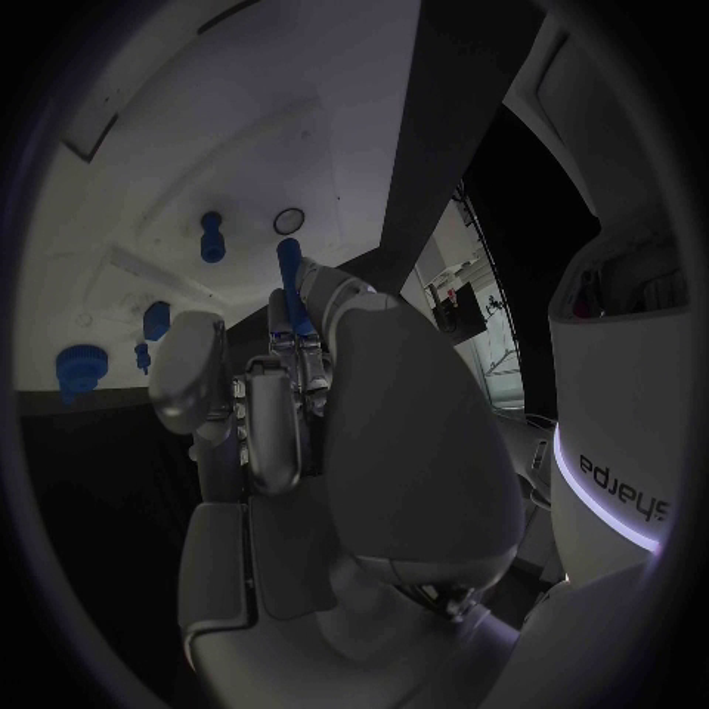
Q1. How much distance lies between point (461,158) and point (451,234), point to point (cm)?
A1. Around 151.4 cm, point to point.

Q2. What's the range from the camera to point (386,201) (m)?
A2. I'd estimate 0.157 m.

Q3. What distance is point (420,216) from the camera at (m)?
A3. About 0.203 m.

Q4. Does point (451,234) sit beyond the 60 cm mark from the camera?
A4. Yes

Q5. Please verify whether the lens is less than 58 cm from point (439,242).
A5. No

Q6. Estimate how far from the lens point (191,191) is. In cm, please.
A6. It's 6.6 cm away.

